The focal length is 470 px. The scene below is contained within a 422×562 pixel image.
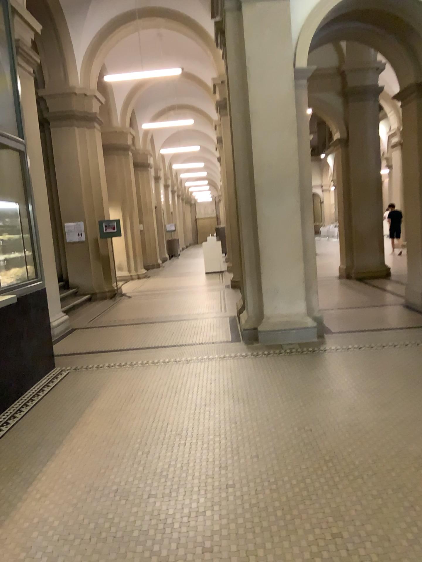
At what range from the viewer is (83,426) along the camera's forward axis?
356 centimetres

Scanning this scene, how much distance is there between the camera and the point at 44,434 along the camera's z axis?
3.46 metres

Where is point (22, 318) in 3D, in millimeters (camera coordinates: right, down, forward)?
(-1876, 386, 4613)

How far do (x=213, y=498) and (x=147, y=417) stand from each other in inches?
50.1

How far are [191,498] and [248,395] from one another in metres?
1.51

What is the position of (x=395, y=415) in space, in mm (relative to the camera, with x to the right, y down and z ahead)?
(1295, 957, 3291)

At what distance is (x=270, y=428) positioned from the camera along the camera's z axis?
327 cm

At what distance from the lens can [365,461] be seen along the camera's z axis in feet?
8.90

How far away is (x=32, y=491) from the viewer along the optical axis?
269 centimetres

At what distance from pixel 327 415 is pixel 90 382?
235cm

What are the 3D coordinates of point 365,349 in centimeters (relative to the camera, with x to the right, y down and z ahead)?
(163, 74, 498)

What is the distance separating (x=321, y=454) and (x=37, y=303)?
10.8ft

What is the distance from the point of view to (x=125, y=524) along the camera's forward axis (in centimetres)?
232

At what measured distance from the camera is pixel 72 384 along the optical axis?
14.9 feet

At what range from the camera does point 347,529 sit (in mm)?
2150

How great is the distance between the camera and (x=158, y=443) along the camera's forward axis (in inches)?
125
